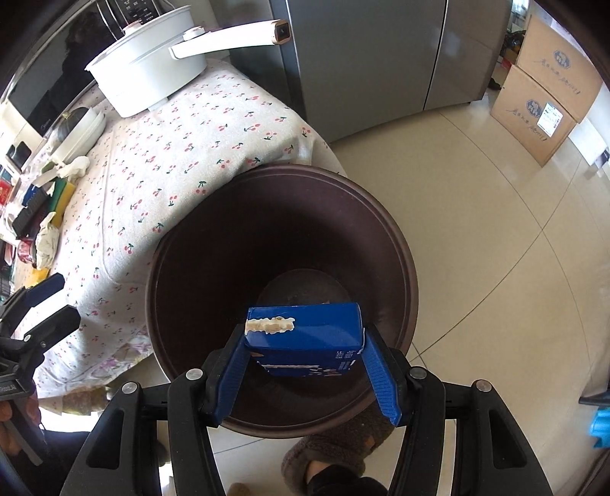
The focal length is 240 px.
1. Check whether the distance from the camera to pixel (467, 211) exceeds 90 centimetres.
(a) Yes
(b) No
b
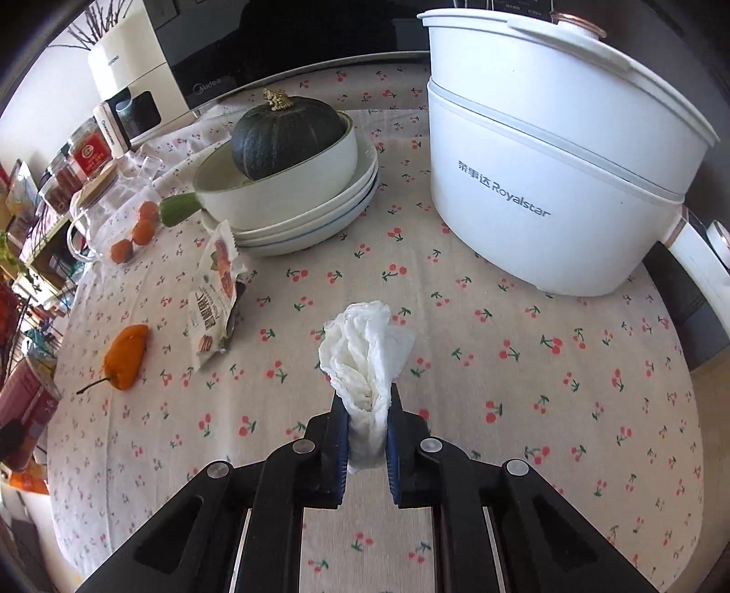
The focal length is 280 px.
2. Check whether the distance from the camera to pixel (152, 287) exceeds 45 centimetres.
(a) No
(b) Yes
a
